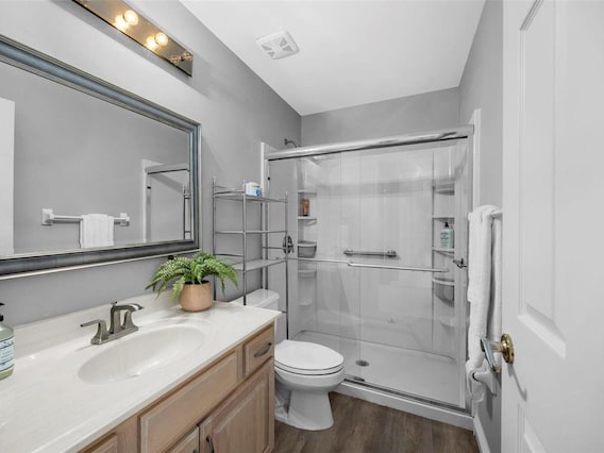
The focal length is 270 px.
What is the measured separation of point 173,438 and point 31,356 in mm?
562

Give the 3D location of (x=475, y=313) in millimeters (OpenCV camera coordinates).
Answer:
(823, 413, 1338)

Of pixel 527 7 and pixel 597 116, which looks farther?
pixel 527 7

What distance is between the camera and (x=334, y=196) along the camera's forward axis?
240 centimetres

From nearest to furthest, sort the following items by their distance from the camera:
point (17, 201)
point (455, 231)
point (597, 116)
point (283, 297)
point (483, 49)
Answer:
point (597, 116) < point (17, 201) < point (483, 49) < point (455, 231) < point (283, 297)

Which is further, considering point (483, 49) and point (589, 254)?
point (483, 49)

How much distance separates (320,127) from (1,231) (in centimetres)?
268

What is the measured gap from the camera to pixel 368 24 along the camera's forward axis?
1.70 metres

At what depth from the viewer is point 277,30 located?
5.62 feet

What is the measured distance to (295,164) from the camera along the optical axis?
94.7 inches

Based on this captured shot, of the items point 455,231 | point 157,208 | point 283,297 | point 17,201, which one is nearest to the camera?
point 17,201

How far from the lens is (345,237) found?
7.82 feet

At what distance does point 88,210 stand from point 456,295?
2263mm

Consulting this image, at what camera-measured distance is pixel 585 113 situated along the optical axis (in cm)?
42

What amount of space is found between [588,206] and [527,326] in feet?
1.04

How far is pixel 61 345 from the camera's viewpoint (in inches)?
36.9

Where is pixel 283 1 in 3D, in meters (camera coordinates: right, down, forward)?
(-0.11, -1.25, 1.50)

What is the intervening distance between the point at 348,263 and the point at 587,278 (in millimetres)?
1985

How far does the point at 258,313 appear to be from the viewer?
135cm

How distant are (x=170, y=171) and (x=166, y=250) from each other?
0.42 meters

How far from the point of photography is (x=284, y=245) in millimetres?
2434

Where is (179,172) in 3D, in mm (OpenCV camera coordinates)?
(-682, -297, 1456)

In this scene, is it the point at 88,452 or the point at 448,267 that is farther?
the point at 448,267
